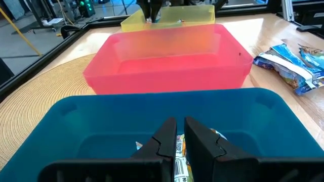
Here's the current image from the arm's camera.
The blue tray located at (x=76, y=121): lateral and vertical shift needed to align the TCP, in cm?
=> The offset is 12.5 cm to the left and 5.4 cm down.
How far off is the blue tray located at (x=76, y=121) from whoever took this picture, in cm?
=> About 21.6 cm.
